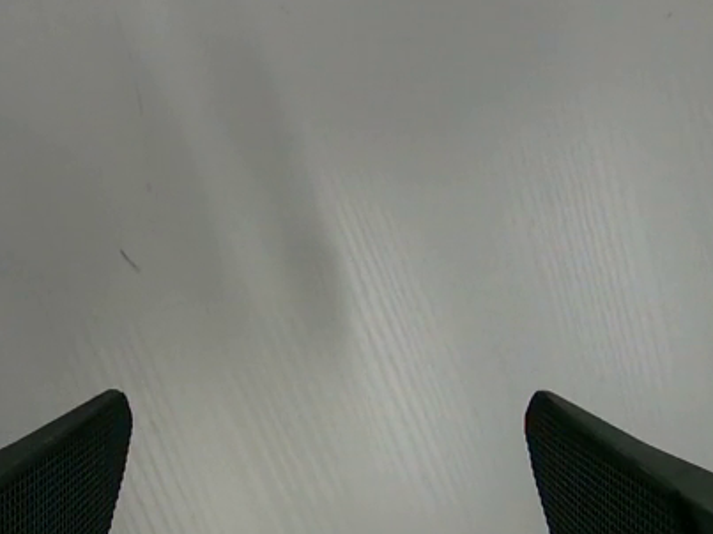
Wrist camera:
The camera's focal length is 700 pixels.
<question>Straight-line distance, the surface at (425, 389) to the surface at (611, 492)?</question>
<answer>Approximately 0.186 m</answer>
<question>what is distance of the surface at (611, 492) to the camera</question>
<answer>Approximately 0.104 m</answer>
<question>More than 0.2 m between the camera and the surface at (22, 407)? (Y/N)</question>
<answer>Y</answer>
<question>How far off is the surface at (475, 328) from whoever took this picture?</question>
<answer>Approximately 0.291 m</answer>
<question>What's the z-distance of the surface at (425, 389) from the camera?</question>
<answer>Approximately 0.290 m</answer>
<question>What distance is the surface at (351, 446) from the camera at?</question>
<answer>Approximately 0.287 m</answer>
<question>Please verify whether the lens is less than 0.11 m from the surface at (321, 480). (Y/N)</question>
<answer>N</answer>
